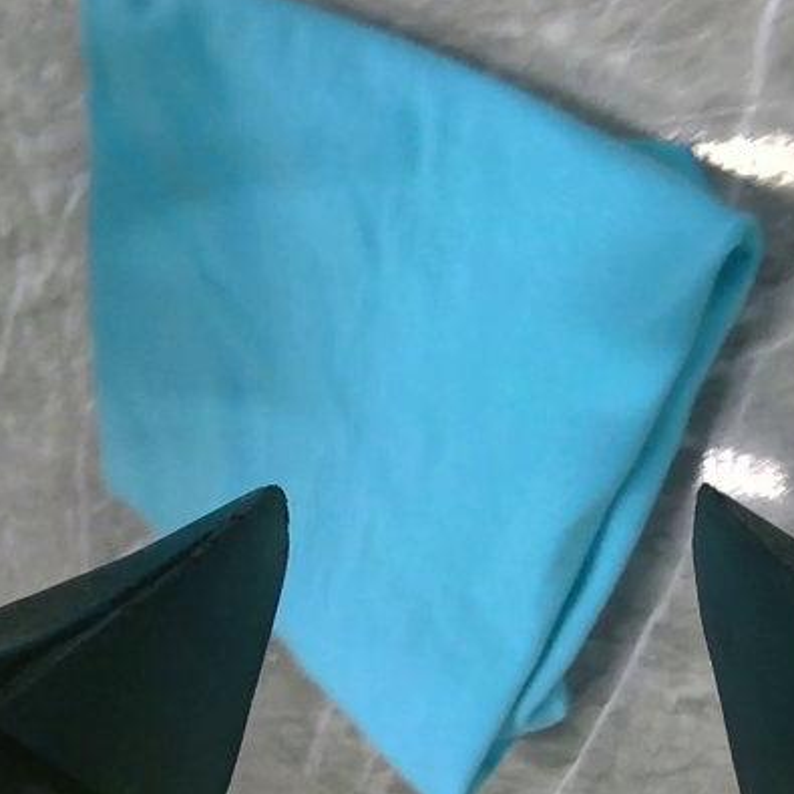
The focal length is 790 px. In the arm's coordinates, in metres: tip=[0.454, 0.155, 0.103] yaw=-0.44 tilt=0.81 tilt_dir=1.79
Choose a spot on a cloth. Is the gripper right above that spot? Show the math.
Cloth: pixel (403, 296)
Where the gripper would land: (620, 431)
Error right in the image ~ -0.074 m
Error up in the image ~ 0.027 m
Image right, in the arm's axes = (cos(yaw), sin(yaw)) = (cos(-0.44), sin(-0.44)) = (0.905, -0.426)
Image up, in the arm's axes = (-sin(yaw), cos(yaw)) = (0.426, 0.905)
Move = error right * image right + error up * image up = -0.074 * (0.905, -0.426) + 0.027 * (0.426, 0.905) = (-0.055, 0.056) m
New position = tip + move = (0.454, 0.155) + (-0.055, 0.056) = (0.399, 0.211) m
Length of the move = sqrt((-0.055)**2 + 0.056**2) = 0.078 m
Lined up (within 0.02 m)? 0.078 >= 0.02, so no
